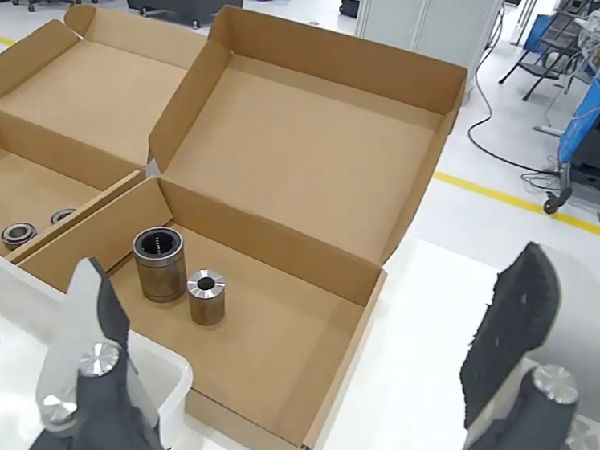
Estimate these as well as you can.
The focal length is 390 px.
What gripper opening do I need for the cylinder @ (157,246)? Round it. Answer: about 5 cm
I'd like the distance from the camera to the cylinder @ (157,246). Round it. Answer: about 42 cm
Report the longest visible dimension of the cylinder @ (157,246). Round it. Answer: about 8 cm
